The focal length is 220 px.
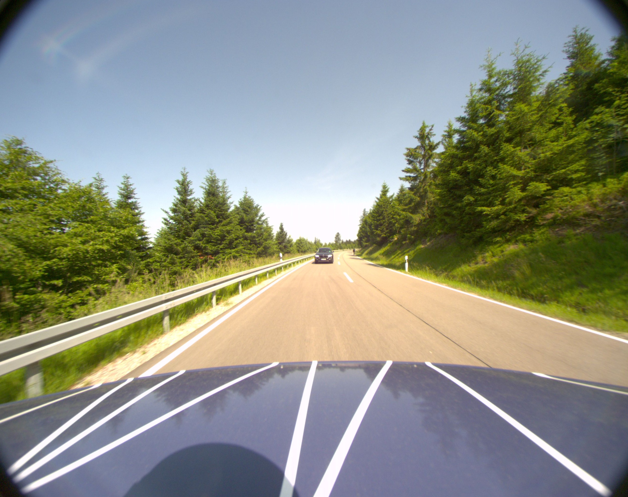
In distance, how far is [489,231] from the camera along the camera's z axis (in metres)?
11.3

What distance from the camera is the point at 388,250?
31.3m

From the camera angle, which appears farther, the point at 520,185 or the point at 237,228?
the point at 237,228

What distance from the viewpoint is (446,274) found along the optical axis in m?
12.8

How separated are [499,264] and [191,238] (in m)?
21.8

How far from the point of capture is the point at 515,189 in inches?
422

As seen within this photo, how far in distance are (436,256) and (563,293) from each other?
9452 mm

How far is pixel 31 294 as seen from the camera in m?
6.96

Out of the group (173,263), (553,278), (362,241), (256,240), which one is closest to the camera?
(553,278)

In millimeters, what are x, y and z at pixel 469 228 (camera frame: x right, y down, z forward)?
(9093, -1307, 12968)

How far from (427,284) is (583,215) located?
5958 mm

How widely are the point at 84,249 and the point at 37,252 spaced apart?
132cm

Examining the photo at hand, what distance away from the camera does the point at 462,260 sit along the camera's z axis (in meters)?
12.8

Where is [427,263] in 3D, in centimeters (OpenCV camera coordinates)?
(832, 90, 1641)

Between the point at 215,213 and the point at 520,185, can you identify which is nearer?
the point at 520,185

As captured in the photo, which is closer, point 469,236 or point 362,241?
point 469,236

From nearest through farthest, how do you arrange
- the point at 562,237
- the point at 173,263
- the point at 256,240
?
the point at 562,237, the point at 173,263, the point at 256,240

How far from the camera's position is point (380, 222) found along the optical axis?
1522 inches

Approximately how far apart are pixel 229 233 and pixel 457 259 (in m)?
19.4

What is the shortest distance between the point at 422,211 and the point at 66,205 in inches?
1051

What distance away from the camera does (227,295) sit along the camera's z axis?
24.5 feet

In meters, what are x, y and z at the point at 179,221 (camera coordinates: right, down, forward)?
(-11.97, -2.60, 19.46)

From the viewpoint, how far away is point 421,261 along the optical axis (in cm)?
1718
